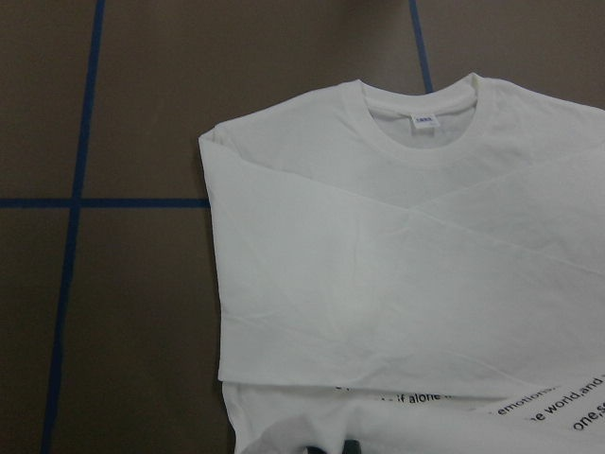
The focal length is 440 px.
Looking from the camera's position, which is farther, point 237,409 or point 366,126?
point 366,126

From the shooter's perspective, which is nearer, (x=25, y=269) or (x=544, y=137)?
(x=25, y=269)

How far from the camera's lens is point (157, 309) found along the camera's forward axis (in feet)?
1.364

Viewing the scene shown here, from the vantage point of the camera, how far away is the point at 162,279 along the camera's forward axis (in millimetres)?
426

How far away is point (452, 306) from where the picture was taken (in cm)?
45.0

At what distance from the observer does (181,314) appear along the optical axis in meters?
0.417

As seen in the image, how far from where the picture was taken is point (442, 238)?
1.558 ft

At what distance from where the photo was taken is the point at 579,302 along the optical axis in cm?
46.6

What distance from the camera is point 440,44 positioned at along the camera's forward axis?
22.68 inches

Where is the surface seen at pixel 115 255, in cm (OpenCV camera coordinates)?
(-18.2, 2.6, 42.9)

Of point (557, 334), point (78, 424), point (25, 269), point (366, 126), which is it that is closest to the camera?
point (78, 424)

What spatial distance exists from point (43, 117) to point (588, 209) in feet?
2.024

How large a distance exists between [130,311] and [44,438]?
0.122 meters

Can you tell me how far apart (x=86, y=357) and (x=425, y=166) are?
0.400m

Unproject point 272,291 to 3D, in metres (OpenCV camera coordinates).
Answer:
(-0.030, 0.061, 0.432)

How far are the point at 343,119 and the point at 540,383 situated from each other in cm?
34.8

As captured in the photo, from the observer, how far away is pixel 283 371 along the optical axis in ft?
1.339

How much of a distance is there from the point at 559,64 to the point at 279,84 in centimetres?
38.4

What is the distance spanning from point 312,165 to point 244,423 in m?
0.270

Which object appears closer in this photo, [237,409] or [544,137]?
[237,409]

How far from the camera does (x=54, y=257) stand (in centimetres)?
42.1

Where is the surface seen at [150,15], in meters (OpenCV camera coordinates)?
(-0.185, -0.261, 0.535)

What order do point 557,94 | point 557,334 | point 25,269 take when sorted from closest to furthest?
point 25,269
point 557,334
point 557,94
